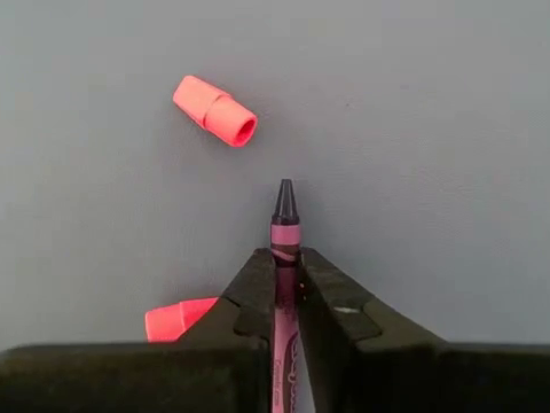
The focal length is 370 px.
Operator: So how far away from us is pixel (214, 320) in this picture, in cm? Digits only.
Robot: 6.5
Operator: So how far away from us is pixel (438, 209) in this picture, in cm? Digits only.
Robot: 10.5
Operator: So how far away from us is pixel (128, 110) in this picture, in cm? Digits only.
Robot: 10.5
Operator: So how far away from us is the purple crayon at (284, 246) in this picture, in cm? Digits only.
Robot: 10.0
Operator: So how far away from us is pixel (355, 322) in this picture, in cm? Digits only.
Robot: 6.5
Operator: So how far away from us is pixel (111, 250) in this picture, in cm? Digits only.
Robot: 11.0
